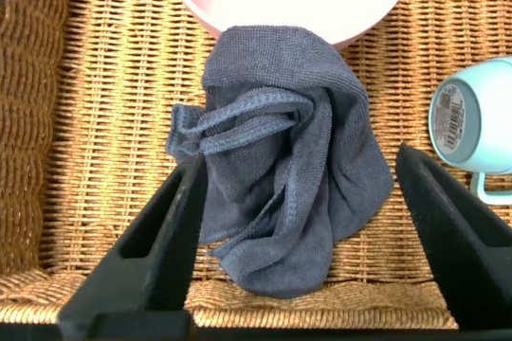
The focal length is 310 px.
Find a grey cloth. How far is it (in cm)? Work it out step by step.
Position in the image: (281, 133)
Edges: (232, 27), (323, 280)
Span in the image = sqrt((323 - 232)^2 + (280 - 27)^2) = 269 px
Real span ≈ 14.5 cm
Distance = focal length * real span / span in the image = 310 * 14.5 / 269 = 16.7 cm
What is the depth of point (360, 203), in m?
0.21
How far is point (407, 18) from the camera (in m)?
0.25
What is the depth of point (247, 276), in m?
0.17
